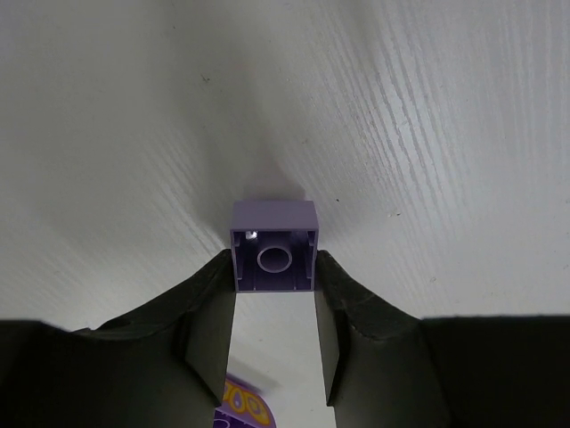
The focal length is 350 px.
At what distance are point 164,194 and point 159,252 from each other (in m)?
0.030

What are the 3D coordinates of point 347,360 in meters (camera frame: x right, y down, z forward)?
(0.011, 0.026, 0.065)

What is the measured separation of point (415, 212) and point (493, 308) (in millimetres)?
86

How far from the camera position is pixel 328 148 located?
13.1 centimetres

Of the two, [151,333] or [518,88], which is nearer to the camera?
[151,333]

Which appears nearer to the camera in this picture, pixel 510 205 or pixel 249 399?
pixel 510 205

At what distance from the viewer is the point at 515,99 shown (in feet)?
0.413

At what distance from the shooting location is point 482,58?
11.8cm

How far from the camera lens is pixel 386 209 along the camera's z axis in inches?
5.83

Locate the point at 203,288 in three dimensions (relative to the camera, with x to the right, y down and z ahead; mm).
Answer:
(-24, 20, 100)

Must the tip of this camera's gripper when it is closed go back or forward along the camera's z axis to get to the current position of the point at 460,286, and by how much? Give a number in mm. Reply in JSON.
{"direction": "forward", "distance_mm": 28}

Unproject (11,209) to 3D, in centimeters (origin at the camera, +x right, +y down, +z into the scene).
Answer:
(-10.9, -0.4, 13.6)

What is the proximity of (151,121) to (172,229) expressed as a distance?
46 mm

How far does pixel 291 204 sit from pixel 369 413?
0.286ft

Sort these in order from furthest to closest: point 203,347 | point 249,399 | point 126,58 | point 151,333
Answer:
point 249,399 > point 126,58 > point 203,347 > point 151,333

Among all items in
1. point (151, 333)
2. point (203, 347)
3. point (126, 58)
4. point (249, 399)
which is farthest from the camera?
point (249, 399)

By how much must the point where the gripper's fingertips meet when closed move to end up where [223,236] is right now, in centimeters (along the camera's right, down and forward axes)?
(-2.2, -0.9, 0.0)

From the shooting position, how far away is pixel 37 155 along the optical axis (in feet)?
0.410

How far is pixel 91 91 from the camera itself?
0.375 ft

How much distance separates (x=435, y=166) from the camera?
0.455 feet

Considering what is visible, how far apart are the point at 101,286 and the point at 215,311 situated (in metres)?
0.086

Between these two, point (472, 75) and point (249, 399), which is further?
point (249, 399)

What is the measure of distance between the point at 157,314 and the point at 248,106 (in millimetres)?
75

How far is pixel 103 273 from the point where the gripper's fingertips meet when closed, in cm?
7.8

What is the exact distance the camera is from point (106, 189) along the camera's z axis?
13.4 centimetres

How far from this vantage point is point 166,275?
0.523 ft

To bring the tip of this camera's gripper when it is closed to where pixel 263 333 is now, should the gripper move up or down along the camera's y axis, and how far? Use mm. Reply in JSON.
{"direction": "down", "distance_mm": 44}
